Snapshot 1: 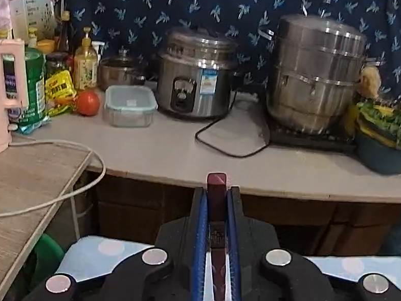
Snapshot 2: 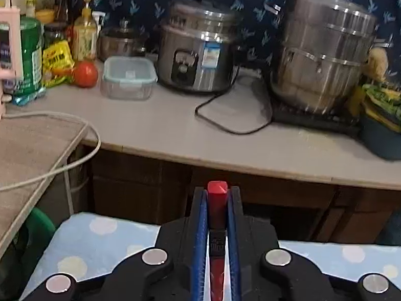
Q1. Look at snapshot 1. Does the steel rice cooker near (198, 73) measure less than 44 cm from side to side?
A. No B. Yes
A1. B

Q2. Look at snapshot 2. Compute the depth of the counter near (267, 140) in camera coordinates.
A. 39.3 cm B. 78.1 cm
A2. B

